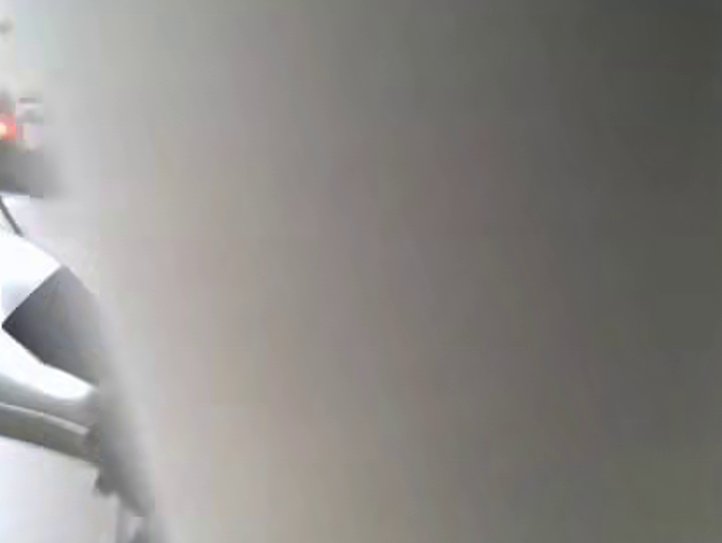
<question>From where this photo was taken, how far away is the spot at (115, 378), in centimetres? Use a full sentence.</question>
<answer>Relative to the camera, the spot at (115, 378) sits at a depth of 6.2 cm.</answer>
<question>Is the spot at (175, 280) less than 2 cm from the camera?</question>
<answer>No.</answer>
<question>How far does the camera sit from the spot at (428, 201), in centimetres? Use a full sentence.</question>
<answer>From where the picture was taken, the spot at (428, 201) is about 5.0 cm away.</answer>
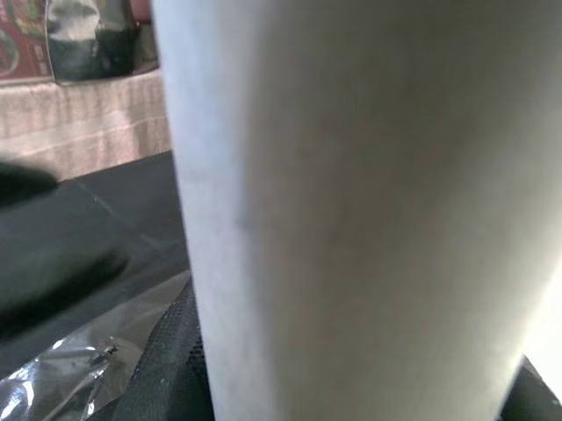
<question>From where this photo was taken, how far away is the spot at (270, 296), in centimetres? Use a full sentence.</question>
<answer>Relative to the camera, the spot at (270, 296) sits at a depth of 5.2 cm.</answer>
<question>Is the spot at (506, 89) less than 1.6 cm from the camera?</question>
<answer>No.</answer>
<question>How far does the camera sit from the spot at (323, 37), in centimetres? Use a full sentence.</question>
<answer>From where the picture was taken, the spot at (323, 37) is about 3.8 cm away.</answer>
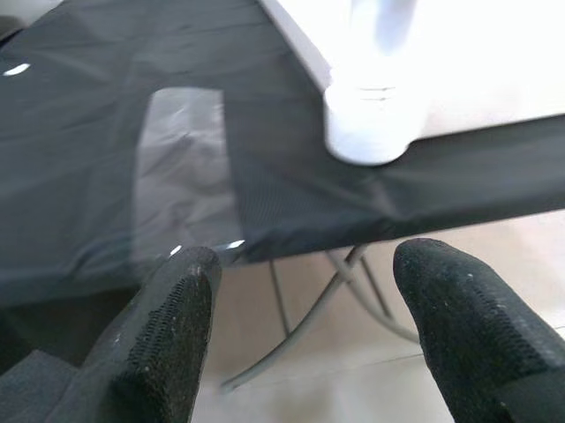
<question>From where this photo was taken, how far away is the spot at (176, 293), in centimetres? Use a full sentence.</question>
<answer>Relative to the camera, the spot at (176, 293) sits at a depth of 7.4 cm.</answer>
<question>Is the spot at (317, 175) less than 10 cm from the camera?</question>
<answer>No.</answer>
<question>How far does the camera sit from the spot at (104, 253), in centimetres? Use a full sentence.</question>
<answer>From where the picture was taken, the spot at (104, 253) is about 20.5 cm away.</answer>
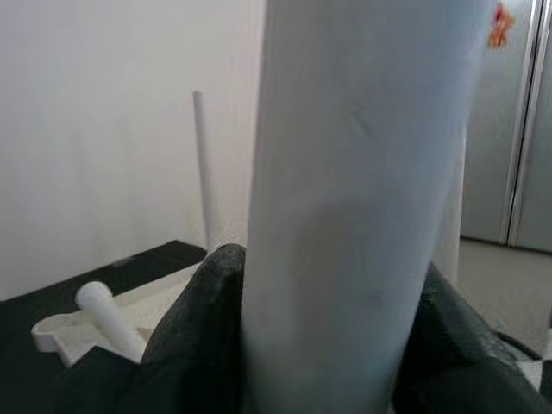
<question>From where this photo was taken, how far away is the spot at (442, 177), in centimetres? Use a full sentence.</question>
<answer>Relative to the camera, the spot at (442, 177) sits at a depth of 6.3 cm.</answer>
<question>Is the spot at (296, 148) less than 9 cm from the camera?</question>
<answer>Yes.</answer>
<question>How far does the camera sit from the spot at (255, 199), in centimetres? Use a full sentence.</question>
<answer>From where the picture was taken, the spot at (255, 199) is about 6.7 cm away.</answer>
